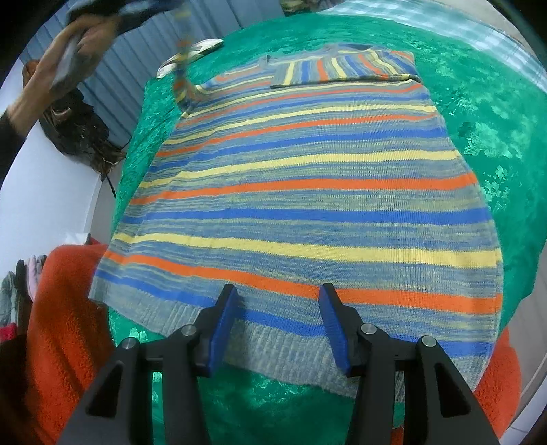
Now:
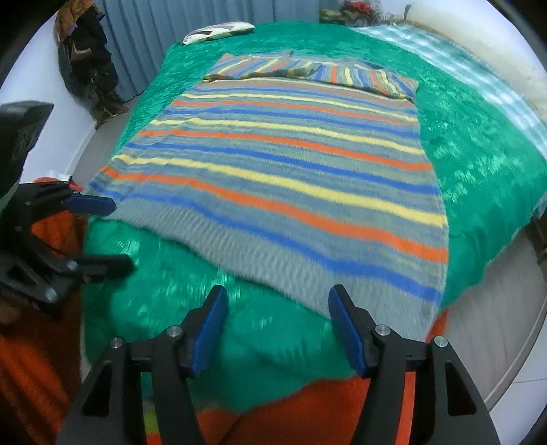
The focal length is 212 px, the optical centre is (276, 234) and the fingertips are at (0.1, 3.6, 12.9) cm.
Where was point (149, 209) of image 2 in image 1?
[158, 308]
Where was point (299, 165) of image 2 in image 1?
[317, 219]
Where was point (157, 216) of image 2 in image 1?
[169, 318]
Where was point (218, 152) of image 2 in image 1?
[216, 217]
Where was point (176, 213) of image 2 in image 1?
[190, 313]
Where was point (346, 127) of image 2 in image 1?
[359, 143]
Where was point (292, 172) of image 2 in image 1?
[311, 232]
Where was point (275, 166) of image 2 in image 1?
[288, 228]
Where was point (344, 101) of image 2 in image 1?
[345, 103]
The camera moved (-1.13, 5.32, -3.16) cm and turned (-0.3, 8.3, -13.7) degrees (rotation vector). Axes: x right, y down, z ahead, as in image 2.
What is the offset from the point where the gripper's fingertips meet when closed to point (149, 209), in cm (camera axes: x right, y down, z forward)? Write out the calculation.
Same point in image 1: (158, 308)
Lens distortion: too large to triangulate
Depth by eye ≈ 16.2 cm
Right of the camera ≈ -11.2 cm
Down from the camera ≈ -2.2 cm
Offset = (right, down, depth) − fingertips = (-11.2, -2.2, 16.2) − (0.1, 3.6, 12.9) = (-11.3, -5.8, 3.3) cm
Would closing now pinch that exact spot? no
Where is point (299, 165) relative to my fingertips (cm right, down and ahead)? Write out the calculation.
Same point in image 1: (317, 219)
Lens distortion: small
Without the rotation = (317, 219) rotated by (0.3, -8.3, 13.7) degrees = (289, 225)
Disparity in y = 225 − 165 = 60 px
Pixels from centre = 225 − 234 = -9 px
Depth = (focal length × move down − pixels from centre × move ahead) ÷ disparity = (212 × 5.32 − (-9) × (-3.16)) ÷ 60 = (1127.84 − 28.44) ÷ 60 = 1099.4 ÷ 60 = 18.3 cm
Right of the camera ≈ 2.1 cm
Down from the camera ≈ -6.2 cm
Offset = (right, down, depth) − fingertips = (2.1, -6.2, 18.3) − (0.1, 3.6, 12.9) = (2.0, -9.8, 5.4) cm
Would closing now pinch that exact spot? no
